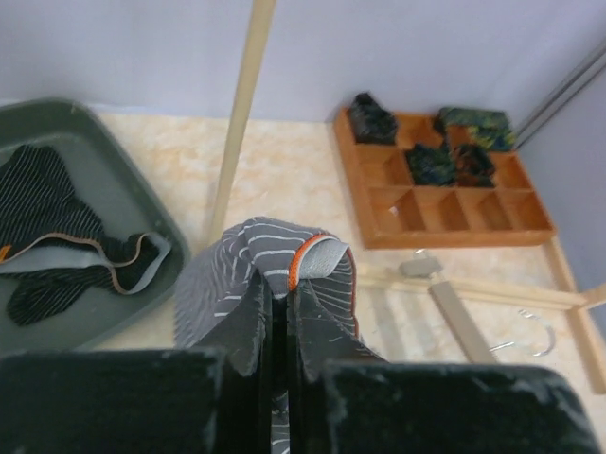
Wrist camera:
Measure point (x=229, y=47) to point (x=2, y=212), straight line. Use centimeters. A rough figure will do. Just the number.
38
Taking depth into account, what's the distance between point (x=546, y=220) and point (x=330, y=71)? Use centimeters. A rough figure will do. Just the number.
46
camera distance: point (x=330, y=71) less than point (x=2, y=212)?
No
Please identify which of point (x=121, y=370) and point (x=546, y=220) is nearest the camera.
point (x=121, y=370)
By what amount is point (x=329, y=112) deeper than point (x=229, y=47)? Use centimeters. A rough figure will do. Just the number.
15
Range to point (x=576, y=427)? Use centimeters. A rough figure will do. Just the number.
3
What's the 3D distance point (x=576, y=427) to point (x=329, y=112)? Use centimeters. A rough figure will do. Just the number.
75
